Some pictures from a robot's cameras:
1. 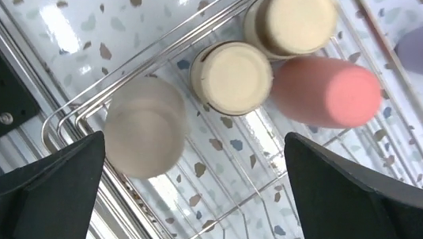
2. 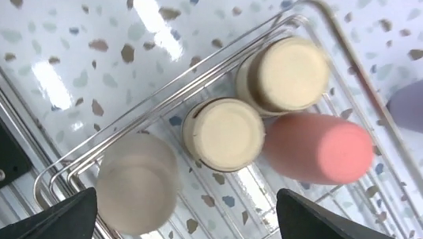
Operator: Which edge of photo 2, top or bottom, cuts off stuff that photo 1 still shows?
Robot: bottom
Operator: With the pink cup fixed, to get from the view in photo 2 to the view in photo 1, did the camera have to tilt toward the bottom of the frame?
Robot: yes
